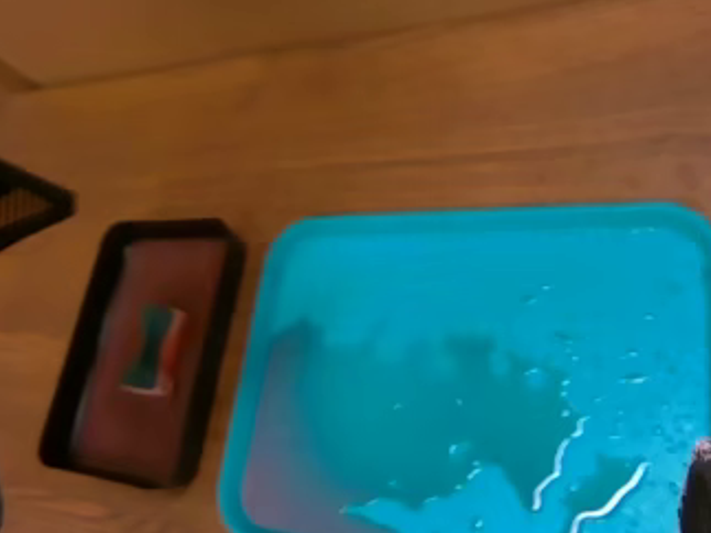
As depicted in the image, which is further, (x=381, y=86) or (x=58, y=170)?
(x=58, y=170)

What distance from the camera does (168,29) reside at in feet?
2.820

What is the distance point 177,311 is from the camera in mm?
764

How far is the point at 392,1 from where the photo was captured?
734 mm

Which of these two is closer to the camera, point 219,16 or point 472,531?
point 472,531

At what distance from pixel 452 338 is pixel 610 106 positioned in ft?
0.813

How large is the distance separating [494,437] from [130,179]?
0.558 metres

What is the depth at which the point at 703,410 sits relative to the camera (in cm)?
51.3

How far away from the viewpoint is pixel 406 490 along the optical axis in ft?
1.936

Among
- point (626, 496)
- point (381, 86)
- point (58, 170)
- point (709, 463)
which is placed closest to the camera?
point (709, 463)

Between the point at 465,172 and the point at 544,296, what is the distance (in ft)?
0.479

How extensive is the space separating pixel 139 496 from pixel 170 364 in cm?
13.0

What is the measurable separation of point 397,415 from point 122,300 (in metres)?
0.369

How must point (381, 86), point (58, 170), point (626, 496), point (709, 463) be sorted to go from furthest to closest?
point (58, 170), point (381, 86), point (626, 496), point (709, 463)

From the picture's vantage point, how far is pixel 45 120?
1.025 meters

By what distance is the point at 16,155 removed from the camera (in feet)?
3.362

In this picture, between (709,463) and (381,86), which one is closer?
(709,463)

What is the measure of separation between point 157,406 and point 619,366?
17.60 inches

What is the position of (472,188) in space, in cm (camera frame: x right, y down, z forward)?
(10.8, -7.3, 66.3)

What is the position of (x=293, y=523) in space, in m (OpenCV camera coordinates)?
(-0.053, 0.217, 0.625)

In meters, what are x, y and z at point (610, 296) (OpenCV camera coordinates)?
(0.200, 0.022, 0.569)

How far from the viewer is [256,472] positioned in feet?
2.160

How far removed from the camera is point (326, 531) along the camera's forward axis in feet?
1.994
